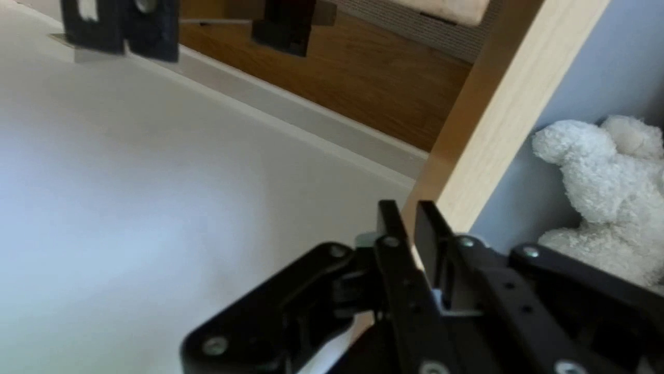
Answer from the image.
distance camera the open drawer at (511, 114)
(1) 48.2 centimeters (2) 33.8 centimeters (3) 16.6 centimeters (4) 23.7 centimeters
3

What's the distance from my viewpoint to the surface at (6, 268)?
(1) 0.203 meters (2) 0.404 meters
2

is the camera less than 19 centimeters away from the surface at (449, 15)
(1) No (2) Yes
2

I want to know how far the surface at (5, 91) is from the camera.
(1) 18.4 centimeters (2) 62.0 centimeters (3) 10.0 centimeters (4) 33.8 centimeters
2

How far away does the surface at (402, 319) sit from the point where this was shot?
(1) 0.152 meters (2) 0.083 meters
2

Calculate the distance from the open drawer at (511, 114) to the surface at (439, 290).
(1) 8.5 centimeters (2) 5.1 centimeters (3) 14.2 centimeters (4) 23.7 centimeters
1

